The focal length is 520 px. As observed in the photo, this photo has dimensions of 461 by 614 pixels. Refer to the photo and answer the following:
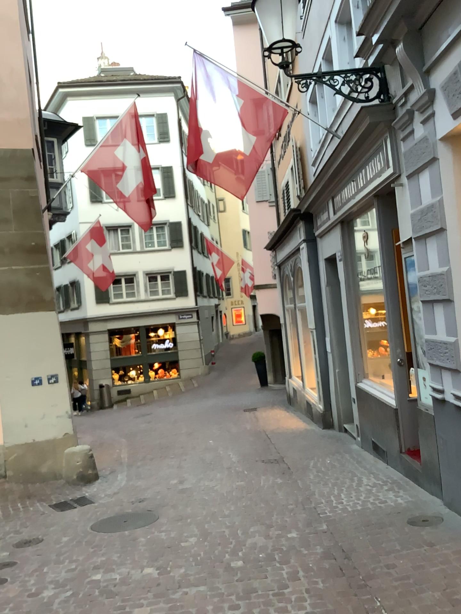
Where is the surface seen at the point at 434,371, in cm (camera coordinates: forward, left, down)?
(443, -176, 61)

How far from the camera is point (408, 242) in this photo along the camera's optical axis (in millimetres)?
4488

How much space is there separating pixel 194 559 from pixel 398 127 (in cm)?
395

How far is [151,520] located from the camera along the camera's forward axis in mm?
4938

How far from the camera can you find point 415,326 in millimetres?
4684

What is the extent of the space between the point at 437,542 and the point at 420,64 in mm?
3610

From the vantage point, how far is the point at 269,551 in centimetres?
395

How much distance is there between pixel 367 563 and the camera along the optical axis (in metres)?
3.58

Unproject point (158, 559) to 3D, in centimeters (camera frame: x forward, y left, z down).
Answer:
(402, 55, 201)

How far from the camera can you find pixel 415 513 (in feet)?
14.4

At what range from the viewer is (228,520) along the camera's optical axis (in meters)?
4.73

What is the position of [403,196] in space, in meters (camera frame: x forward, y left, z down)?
(4.53, -1.53, -0.91)

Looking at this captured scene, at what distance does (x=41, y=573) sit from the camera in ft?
13.1

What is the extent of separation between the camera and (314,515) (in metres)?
4.64
